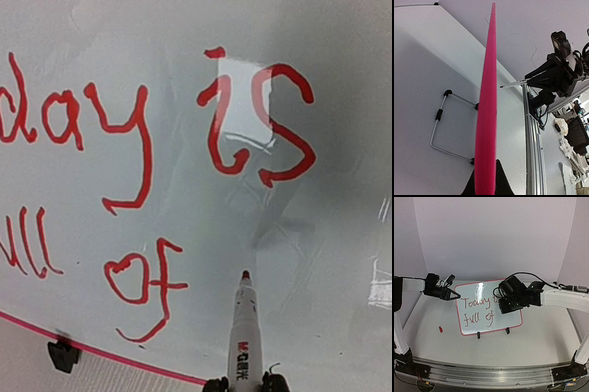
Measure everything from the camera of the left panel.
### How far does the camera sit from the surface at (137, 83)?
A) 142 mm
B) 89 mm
A

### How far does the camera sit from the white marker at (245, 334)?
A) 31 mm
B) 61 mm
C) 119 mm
C

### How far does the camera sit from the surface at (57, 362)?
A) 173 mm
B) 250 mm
B

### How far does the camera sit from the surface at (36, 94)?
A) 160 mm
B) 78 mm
A

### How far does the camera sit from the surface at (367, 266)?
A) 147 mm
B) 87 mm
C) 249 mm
A

